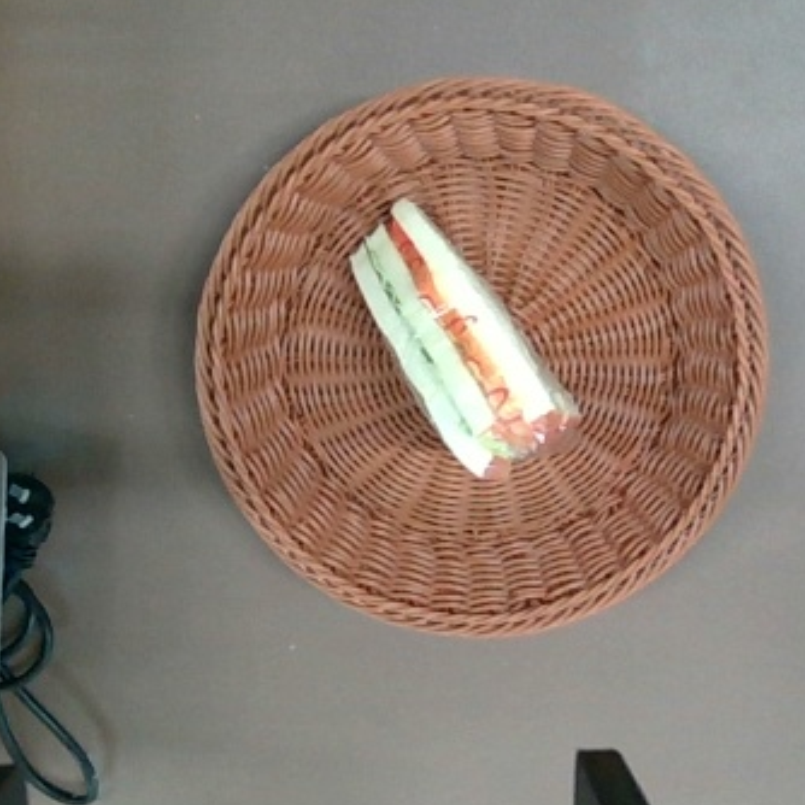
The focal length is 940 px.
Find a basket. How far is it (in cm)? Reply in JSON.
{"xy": [596, 230], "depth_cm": 49.6}
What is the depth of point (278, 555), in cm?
57.0
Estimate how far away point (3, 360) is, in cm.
53.5
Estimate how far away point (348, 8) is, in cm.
47.9
